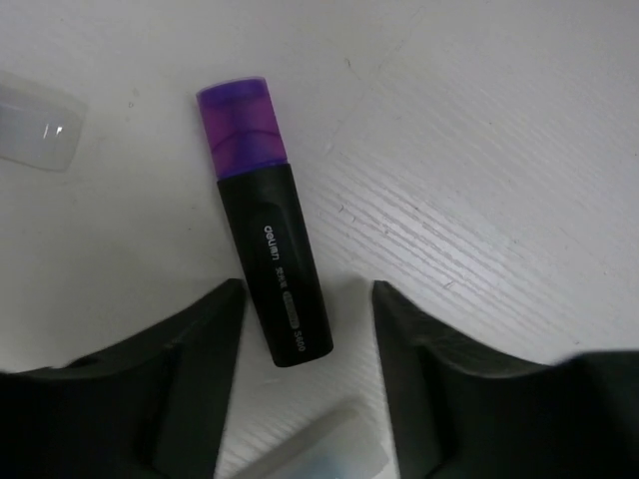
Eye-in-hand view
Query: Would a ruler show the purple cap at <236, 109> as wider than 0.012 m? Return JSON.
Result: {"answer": true}
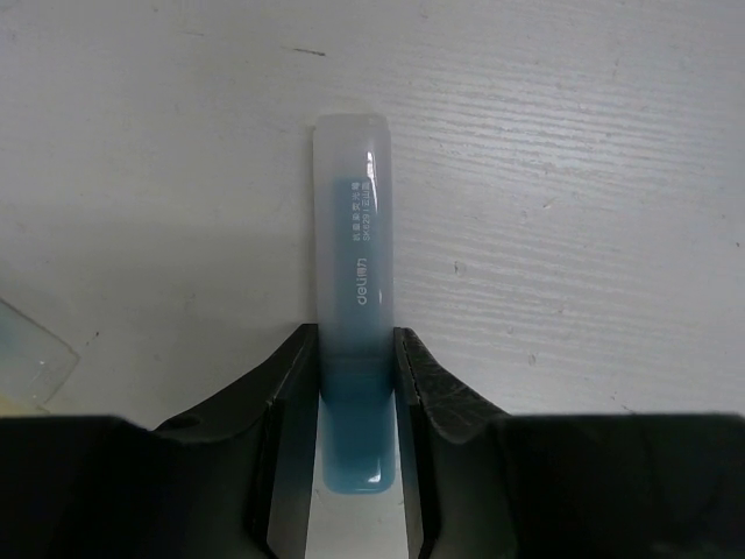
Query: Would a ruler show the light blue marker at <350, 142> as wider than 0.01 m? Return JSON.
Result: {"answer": true}
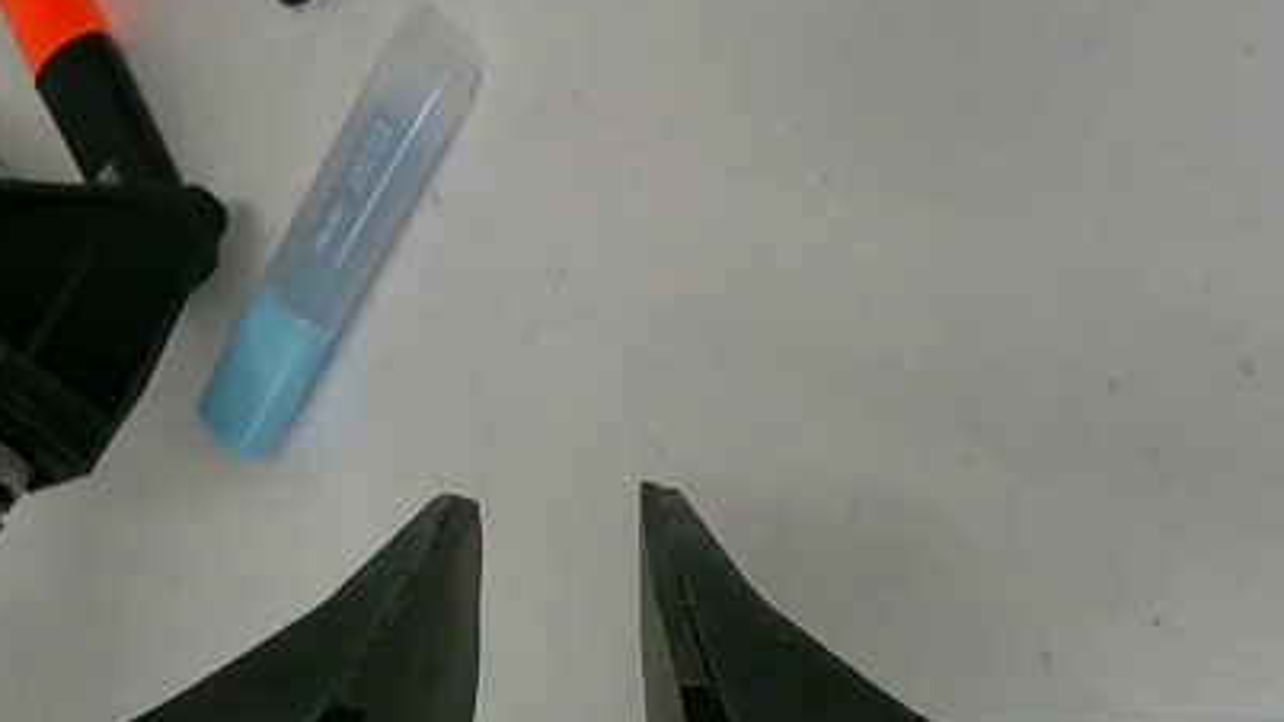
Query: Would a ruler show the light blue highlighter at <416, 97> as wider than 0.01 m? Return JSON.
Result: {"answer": true}
